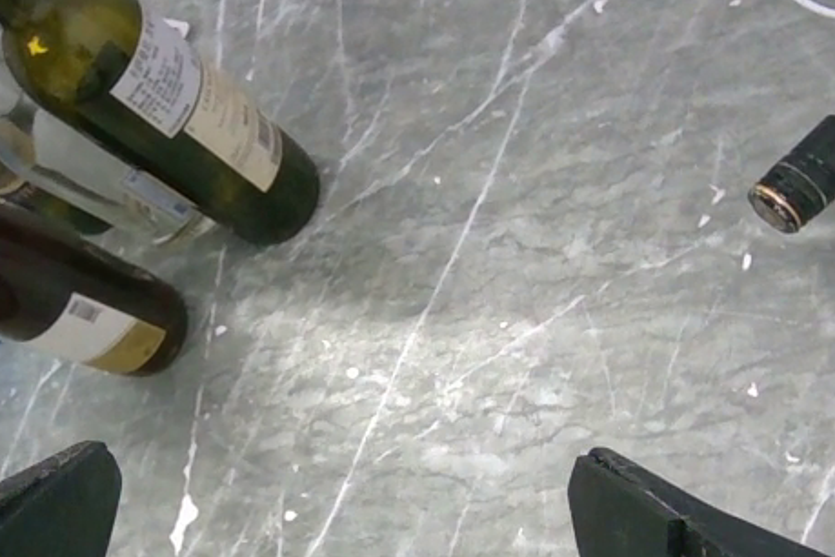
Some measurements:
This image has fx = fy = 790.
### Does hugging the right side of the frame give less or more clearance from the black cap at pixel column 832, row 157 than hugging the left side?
less

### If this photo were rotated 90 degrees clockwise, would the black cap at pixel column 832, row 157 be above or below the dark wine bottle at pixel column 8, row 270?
below

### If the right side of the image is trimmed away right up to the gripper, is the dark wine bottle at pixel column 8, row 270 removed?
no

